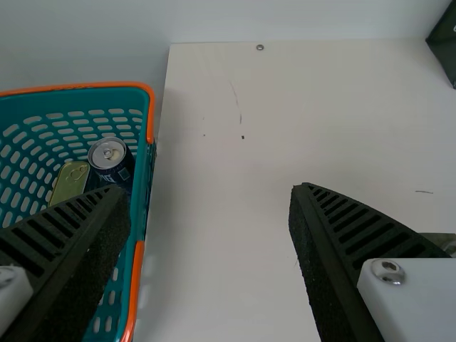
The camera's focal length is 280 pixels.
Let's figure out how wide the dark can @ column 110, row 157 is. (in metres) Number only.
0.053

